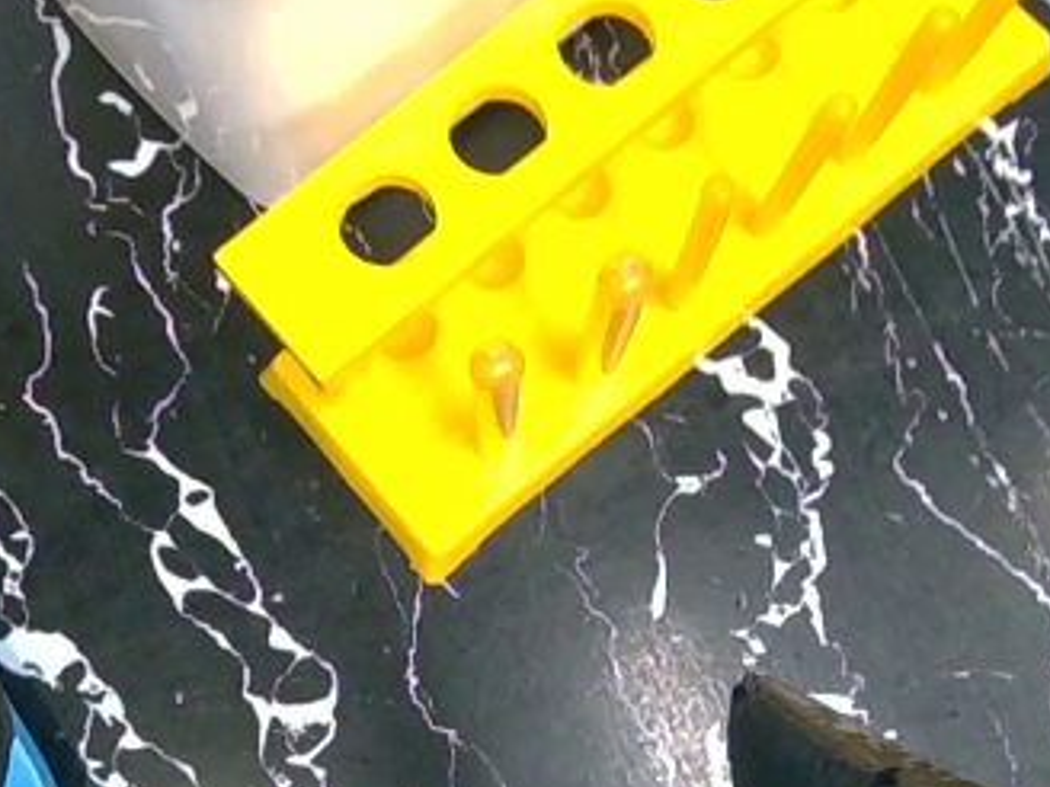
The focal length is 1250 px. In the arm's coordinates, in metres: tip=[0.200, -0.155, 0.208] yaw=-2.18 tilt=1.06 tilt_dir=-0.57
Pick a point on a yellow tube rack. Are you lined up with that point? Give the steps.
Yellow tube rack: at (632, 116)
Spot straight below the gripper: (414, 742)
Offset right in the picture ~ 0.050 m
Offset up in the picture ~ 0.133 m
Picture right, in the arm's axes = (cos(yaw), sin(yaw)) = (cos(-2.18), sin(-2.18)) = (-0.572, -0.820)
Picture up, in the arm's axes = (-sin(yaw), cos(yaw)) = (0.820, -0.572)
Move = offset right * picture right + offset up * picture up = 0.050 * (-0.572, -0.820) + 0.133 * (0.820, -0.572) = (0.080, -0.117) m
Goal = tip + move = (0.200, -0.155) + (0.080, -0.117) = (0.280, -0.272) m
Length of the move = sqrt(0.080**2 + (-0.117)**2) = 0.142 m
Lined up (within 0.02 m)? 0.142 >= 0.02, so no
